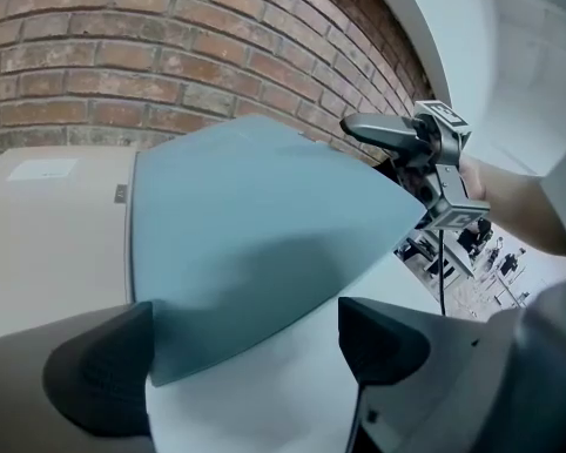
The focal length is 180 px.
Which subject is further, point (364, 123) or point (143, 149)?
point (143, 149)

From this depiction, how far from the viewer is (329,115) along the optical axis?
1.680ft

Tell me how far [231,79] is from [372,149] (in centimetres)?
69.3

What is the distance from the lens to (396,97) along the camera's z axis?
0.614 metres

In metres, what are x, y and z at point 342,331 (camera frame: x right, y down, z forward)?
(0.030, 0.050, 0.079)

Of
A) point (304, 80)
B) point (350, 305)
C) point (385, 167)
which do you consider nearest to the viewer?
point (350, 305)

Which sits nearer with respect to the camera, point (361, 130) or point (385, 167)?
point (361, 130)

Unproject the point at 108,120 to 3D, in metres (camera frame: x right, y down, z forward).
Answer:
(-0.341, -0.216, 0.214)

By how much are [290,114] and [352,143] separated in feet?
1.099

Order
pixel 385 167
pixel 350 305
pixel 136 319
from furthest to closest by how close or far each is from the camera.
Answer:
1. pixel 385 167
2. pixel 350 305
3. pixel 136 319

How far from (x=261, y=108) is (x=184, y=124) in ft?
0.632

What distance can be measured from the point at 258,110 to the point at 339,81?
286 mm

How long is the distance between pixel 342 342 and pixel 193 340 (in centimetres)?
7.1

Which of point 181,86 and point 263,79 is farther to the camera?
point 263,79

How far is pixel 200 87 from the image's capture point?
11.17 inches

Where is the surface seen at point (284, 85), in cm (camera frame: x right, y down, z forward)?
(1.7, -35.7, 37.6)

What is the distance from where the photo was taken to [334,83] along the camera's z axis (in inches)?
17.36

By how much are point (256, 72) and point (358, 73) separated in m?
0.364

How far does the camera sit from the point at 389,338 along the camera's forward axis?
0.050 m

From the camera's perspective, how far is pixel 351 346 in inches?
2.75

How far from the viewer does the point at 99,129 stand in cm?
21.1

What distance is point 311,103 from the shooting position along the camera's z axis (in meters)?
0.452

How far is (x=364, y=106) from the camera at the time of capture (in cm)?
56.0
